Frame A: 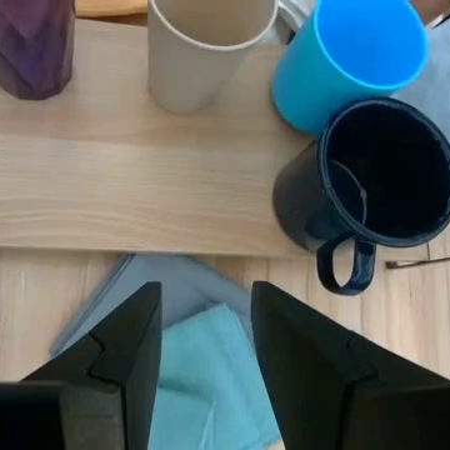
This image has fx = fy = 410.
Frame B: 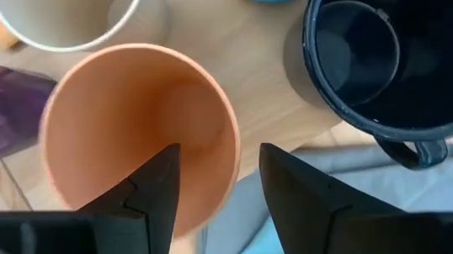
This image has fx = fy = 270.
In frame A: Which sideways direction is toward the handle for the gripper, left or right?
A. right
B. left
A.
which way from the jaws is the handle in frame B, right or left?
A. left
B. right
B.
